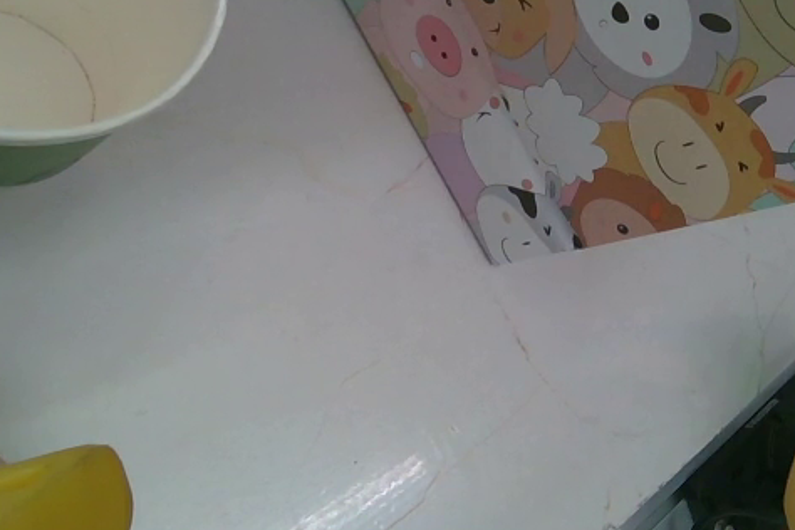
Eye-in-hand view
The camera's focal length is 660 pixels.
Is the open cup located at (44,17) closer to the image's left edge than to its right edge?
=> Yes.
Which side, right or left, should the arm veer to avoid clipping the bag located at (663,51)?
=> Left.
